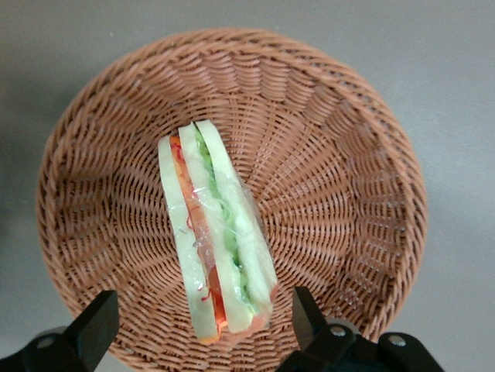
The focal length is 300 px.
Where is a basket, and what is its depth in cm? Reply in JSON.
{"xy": [340, 194], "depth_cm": 25.7}
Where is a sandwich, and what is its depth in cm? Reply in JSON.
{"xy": [217, 233], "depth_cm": 17.7}
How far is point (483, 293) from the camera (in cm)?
29.4
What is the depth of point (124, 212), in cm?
26.7
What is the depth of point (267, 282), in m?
0.176
